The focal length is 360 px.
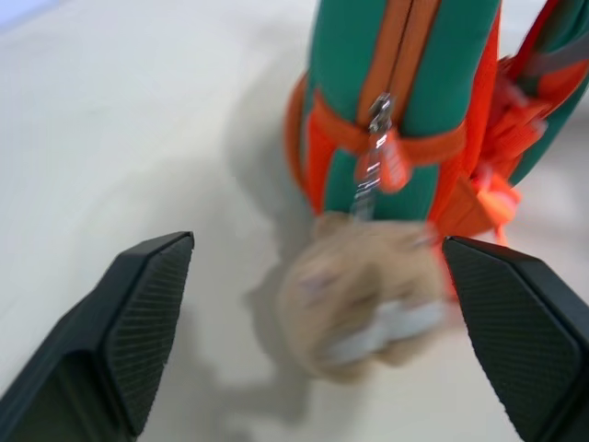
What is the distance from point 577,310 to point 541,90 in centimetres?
19.9

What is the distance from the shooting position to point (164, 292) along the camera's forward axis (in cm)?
8.1

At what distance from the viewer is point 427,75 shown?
0.125 meters

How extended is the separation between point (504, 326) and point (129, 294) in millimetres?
76

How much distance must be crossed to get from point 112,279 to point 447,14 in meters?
0.121

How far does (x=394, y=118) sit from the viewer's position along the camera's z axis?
0.137 metres

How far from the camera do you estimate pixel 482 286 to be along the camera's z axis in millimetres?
85

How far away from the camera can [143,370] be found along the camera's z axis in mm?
70

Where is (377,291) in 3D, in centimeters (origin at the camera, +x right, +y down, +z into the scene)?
(2.9, 2.4, 12.6)

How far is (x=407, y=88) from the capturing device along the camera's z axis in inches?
5.10

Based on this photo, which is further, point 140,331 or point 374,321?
point 374,321

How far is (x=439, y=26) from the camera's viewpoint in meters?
0.114

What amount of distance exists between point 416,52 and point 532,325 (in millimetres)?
93

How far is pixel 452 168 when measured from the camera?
15.3 centimetres

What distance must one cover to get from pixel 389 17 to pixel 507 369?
0.343ft

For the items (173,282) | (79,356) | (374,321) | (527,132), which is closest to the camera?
(79,356)

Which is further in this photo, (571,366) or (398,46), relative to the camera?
(398,46)

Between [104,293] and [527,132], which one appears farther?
[527,132]

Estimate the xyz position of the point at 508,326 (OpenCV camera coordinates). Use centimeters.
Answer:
(4.4, 2.1, 7.4)

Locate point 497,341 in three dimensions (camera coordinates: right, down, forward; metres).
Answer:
(0.044, 0.026, 0.078)

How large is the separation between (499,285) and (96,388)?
0.266 ft

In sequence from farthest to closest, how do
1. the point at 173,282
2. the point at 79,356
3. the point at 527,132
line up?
the point at 527,132 → the point at 173,282 → the point at 79,356

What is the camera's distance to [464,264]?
9.5 centimetres
